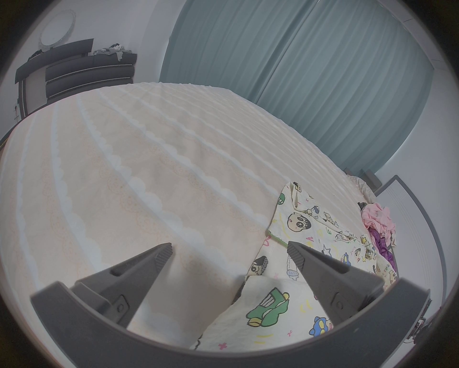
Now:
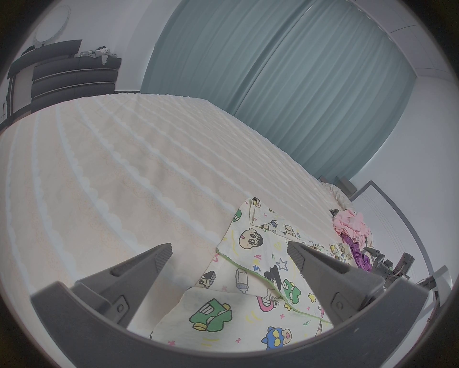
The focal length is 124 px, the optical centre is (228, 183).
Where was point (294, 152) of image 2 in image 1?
[319, 143]
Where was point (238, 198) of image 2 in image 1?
[279, 181]
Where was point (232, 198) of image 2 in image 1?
[274, 181]
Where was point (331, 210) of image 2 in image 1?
[359, 203]
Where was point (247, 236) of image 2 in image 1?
[294, 220]
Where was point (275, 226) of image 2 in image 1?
[317, 212]
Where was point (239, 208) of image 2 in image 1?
[282, 191]
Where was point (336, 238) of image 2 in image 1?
[364, 231]
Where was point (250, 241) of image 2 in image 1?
[298, 224]
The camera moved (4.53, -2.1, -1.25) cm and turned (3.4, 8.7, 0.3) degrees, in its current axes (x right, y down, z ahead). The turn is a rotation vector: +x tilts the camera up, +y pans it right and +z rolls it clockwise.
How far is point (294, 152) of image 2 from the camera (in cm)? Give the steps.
Match in image 1: (319, 143)
Lens distortion: too large to triangulate
Depth ≈ 131.2 cm
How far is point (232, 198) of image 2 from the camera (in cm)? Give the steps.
Match in image 1: (274, 181)
Lens distortion: small
Without the rotation = (274, 181) rotated by (-3.4, -8.7, -0.3) degrees = (254, 188)
Parallax in x = 254 - 232 = 22 px
Pixels from centre = 254 - 228 = 26 px
Depth = (focal length * move right - pixels from centre * move ahead) / parallax = (124 * 4.53 - 26 * (-1.25)) / 22 = (561.72 - (-32.5)) / 22 = 594.22 / 22 = 27.0 cm
